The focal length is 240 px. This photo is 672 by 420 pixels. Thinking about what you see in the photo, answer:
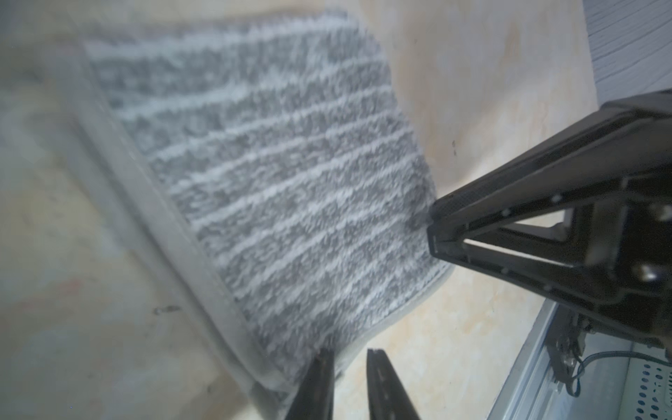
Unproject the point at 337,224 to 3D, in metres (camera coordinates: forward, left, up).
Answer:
(0.098, 0.001, -0.003)

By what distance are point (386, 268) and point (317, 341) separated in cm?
4.7

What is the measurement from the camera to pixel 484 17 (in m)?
0.195

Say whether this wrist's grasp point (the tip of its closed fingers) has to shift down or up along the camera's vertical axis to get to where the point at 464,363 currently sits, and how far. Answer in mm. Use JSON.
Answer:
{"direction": "down", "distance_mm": 55}

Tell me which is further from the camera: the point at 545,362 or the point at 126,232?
the point at 545,362

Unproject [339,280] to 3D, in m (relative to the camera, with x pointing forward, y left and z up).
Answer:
(0.104, 0.000, -0.026)

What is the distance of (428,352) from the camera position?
15.8cm

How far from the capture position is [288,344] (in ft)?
0.308

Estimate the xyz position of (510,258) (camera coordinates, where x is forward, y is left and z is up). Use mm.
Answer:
(96, -69, -16)

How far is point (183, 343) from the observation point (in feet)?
0.279

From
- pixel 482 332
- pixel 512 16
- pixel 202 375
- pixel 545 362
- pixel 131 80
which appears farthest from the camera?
pixel 545 362

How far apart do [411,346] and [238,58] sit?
0.164 meters

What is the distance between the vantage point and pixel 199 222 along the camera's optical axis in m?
0.072

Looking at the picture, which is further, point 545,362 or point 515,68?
point 545,362

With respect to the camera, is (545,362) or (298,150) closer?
(298,150)

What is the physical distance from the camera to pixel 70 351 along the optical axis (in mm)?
70

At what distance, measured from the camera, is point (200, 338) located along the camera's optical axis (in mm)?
87

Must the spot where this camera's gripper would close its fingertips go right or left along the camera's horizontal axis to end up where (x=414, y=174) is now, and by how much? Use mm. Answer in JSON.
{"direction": "right", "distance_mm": 41}

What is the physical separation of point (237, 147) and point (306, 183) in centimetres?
2.6

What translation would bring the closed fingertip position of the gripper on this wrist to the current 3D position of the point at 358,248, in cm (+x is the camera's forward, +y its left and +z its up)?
(1.2, -0.8, 3.7)

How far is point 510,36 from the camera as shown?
0.219 meters

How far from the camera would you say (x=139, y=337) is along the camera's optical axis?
78mm

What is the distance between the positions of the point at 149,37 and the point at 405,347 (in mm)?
176

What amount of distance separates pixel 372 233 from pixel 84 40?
0.109 metres

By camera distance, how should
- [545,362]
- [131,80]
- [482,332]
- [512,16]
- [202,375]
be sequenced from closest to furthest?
[131,80] → [202,375] → [482,332] → [512,16] → [545,362]

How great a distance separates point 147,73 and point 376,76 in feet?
0.297

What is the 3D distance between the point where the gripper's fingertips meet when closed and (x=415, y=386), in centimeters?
8.9
